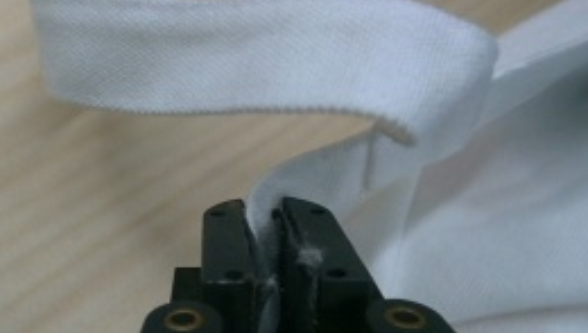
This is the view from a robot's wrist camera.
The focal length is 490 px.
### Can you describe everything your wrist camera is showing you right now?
My black gripper is at the bottom of the view, with a strip of white fabric running between its jaws. The strip curves across the view, and more white fabric lies to the right. Behind it all is a pale, light-brown surface that looks like wood grain.

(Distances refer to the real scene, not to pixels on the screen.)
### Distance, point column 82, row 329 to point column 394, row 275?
9.6 cm

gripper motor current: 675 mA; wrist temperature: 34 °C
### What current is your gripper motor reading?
My gripper motor current reads 675 mA.

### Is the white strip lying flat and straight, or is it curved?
It is curved, looping around rather than lying straight.

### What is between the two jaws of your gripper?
A strip of white fabric.

